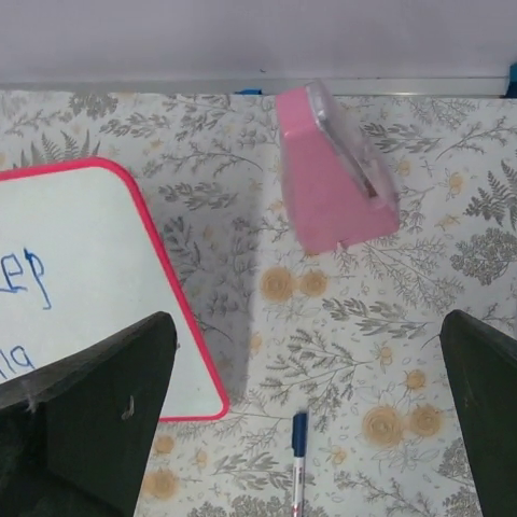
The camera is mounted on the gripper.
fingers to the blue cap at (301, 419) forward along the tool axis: 9.8 cm
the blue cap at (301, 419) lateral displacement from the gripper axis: 0.9 cm to the left
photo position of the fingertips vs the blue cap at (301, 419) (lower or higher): higher
